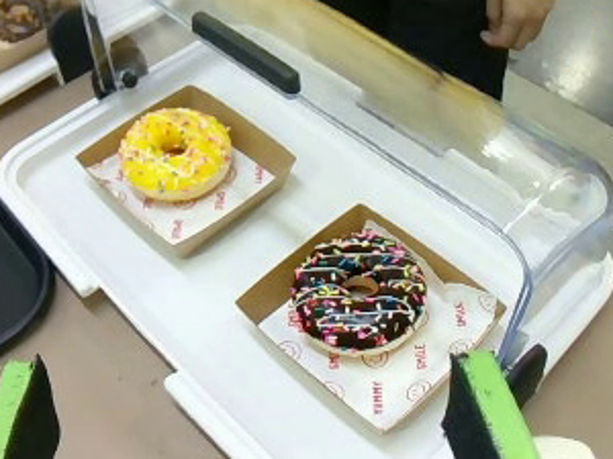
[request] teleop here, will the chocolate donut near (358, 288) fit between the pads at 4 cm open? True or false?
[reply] false
